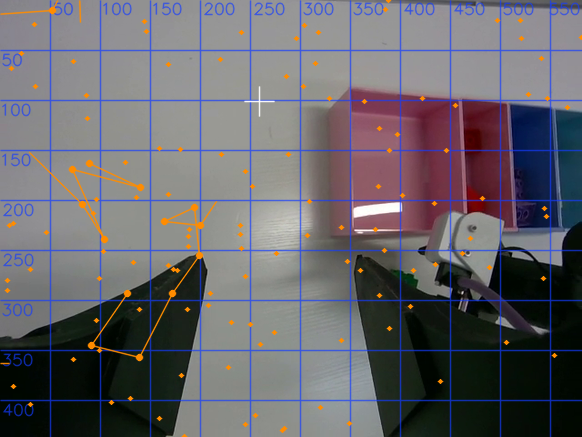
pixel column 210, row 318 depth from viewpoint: 40.9 centimeters.
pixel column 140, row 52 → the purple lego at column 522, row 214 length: 53.1 centimeters.
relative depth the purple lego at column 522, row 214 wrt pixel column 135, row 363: 39.8 centimeters.
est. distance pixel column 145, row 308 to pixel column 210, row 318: 33.6 centimeters.
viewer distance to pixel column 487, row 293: 25.3 centimeters.
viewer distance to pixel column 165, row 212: 40.5 centimeters.
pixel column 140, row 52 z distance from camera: 41.1 centimeters.
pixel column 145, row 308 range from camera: 9.2 centimeters.
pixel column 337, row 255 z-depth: 45.5 centimeters.
